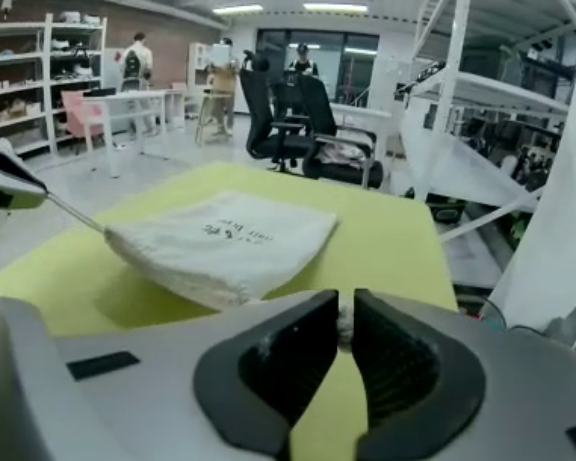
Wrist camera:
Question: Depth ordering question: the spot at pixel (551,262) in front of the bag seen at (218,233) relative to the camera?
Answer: No

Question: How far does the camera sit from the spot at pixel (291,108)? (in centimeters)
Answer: 287.4 cm

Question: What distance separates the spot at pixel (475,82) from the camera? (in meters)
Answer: 0.442 m

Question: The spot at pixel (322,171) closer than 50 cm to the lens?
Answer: No

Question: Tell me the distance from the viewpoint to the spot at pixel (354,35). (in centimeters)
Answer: 365.2 cm

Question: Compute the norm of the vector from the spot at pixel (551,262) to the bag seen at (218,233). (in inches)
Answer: 36.5 in

